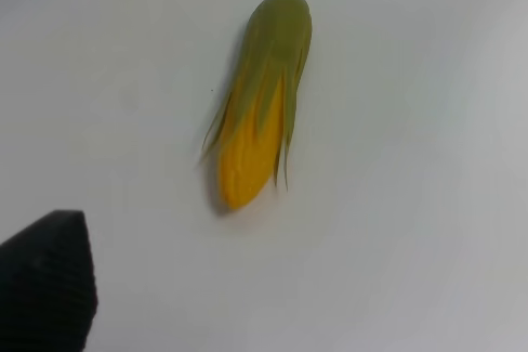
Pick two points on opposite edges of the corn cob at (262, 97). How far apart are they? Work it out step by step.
True span ≈ 4.7 cm
Endpoints: (227, 91), (296, 104)
Apparent span = √((296 - 227)² + (104 - 91)²) = 70 px
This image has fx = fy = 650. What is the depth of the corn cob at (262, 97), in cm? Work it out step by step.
Depth = focal length · true span / apparent span = 650 · 4.7 / 70 = 43.6 cm
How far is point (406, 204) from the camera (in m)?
0.429
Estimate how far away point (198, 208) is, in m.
0.416
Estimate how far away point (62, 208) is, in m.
0.408
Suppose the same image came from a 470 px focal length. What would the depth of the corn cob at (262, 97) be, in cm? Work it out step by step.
Depth = focal length · true span / apparent span = 470 · 4.7 / 70 = 31.6 cm
